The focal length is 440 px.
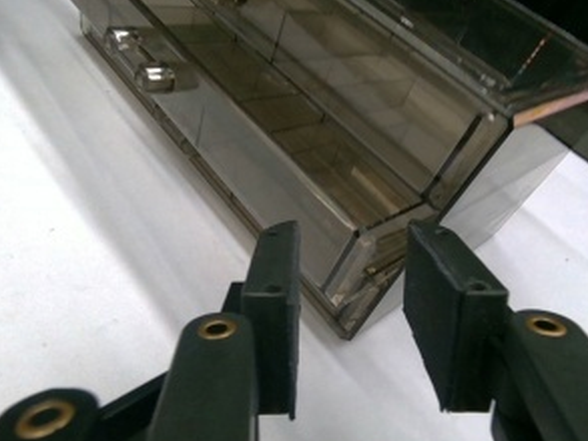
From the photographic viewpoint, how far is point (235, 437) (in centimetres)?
4.9

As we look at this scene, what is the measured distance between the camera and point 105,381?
135 millimetres

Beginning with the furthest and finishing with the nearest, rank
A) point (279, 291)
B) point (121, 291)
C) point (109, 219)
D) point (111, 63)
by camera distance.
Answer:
1. point (111, 63)
2. point (109, 219)
3. point (121, 291)
4. point (279, 291)

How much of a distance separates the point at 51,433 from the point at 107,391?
0.088m

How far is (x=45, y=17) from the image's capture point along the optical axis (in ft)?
0.862

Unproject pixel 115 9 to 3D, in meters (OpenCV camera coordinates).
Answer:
(-0.082, -0.097, 0.205)

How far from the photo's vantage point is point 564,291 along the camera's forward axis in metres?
0.230

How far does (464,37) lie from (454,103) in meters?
0.135

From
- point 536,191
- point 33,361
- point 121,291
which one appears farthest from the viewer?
point 536,191

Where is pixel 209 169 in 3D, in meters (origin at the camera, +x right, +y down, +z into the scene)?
(-0.038, -0.023, 0.201)

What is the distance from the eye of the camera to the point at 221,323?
6.8 centimetres

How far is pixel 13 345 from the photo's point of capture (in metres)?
0.134

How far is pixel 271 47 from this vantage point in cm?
15.2

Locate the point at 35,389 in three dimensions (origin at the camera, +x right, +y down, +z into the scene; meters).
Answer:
(-0.074, 0.049, 0.128)

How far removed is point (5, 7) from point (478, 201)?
11.00 inches

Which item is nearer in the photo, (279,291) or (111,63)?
(279,291)

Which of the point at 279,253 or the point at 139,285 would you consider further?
the point at 139,285

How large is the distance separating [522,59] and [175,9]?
0.157m

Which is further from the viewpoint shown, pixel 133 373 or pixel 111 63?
pixel 111 63

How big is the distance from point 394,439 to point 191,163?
14.8 centimetres

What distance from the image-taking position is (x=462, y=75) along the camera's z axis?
0.105 metres

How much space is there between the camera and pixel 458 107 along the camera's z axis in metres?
0.106
